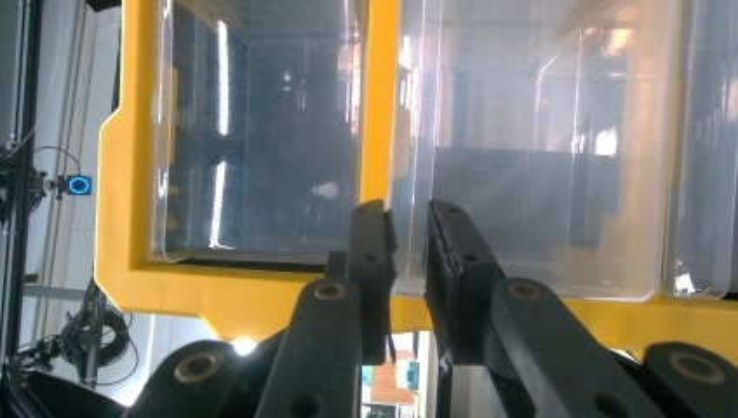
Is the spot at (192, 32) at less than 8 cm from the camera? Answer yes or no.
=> no
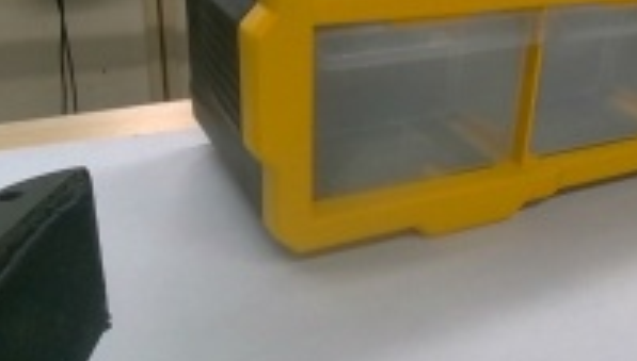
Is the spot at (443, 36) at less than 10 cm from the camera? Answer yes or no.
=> no
